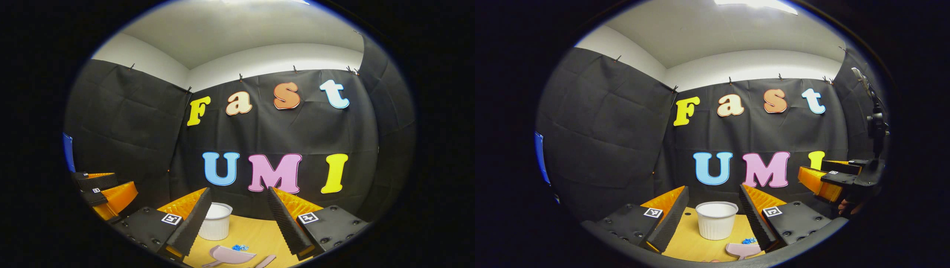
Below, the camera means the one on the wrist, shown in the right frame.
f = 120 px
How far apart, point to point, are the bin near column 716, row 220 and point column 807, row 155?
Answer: 76.3 centimeters
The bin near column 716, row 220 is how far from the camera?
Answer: 39.7 centimeters
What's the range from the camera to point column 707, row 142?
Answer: 92.0 centimeters
